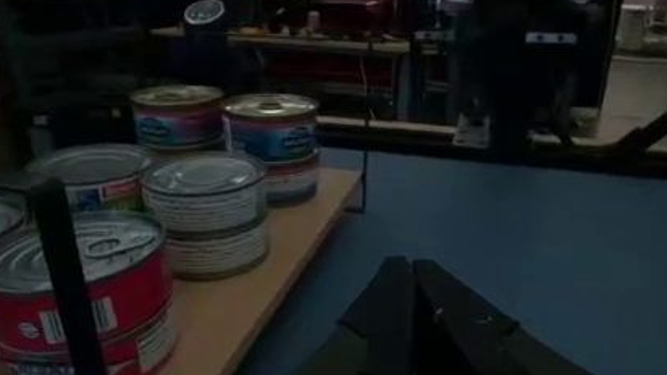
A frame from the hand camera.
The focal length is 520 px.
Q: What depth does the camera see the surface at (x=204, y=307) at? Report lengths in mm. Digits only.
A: 320
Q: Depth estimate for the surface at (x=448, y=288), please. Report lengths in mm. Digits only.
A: 88
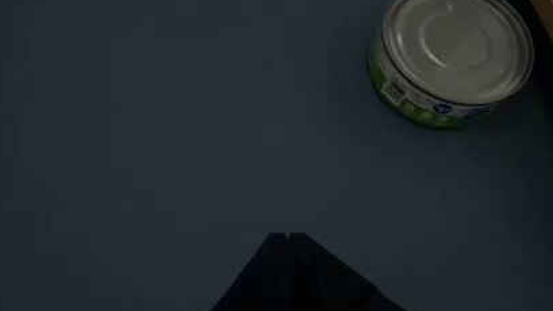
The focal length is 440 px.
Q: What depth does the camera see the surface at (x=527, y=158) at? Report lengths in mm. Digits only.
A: 270
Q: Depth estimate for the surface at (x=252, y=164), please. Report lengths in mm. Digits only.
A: 251
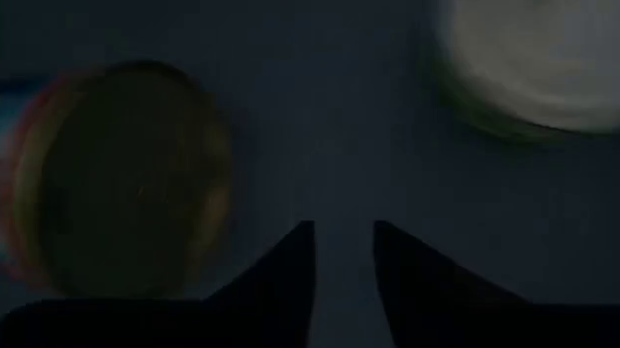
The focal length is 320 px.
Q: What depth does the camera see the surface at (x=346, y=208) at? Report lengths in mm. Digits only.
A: 148
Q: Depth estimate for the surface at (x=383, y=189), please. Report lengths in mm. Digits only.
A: 145
